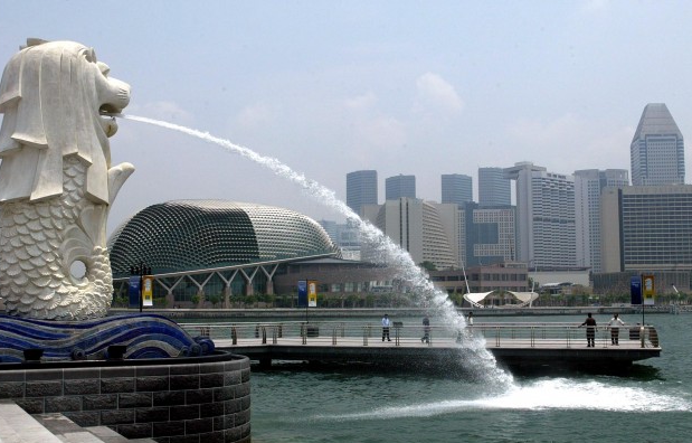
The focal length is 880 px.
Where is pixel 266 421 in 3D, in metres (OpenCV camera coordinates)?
(-1.75, 4.39, 19.39)

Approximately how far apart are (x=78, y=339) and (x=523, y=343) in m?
18.2

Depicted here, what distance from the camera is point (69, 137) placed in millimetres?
17002

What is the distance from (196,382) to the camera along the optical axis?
13.7 metres

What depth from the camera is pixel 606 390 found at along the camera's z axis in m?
23.5

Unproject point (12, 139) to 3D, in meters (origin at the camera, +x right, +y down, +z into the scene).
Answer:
(-6.27, -1.55, 16.61)

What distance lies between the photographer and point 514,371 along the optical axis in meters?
28.4

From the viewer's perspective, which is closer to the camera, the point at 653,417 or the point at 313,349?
the point at 653,417

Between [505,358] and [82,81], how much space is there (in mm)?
16965

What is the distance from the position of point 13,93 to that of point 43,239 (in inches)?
112

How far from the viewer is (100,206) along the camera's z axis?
17764 millimetres

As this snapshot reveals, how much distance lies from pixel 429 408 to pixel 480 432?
3541mm

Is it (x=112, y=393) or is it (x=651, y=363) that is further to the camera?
(x=651, y=363)

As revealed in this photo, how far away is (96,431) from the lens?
1192cm

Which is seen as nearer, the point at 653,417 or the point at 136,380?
the point at 136,380

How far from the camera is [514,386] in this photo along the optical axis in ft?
80.3

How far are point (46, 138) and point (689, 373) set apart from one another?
22.9 meters

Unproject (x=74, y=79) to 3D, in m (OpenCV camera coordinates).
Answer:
(-5.30, -2.76, 17.21)

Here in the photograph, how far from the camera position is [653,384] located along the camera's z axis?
26.1 m

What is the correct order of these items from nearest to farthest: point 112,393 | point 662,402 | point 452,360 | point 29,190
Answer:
point 112,393, point 29,190, point 662,402, point 452,360

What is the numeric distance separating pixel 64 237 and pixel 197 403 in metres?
5.18

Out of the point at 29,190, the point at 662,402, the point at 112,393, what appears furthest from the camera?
the point at 662,402

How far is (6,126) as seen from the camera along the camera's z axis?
17.0m
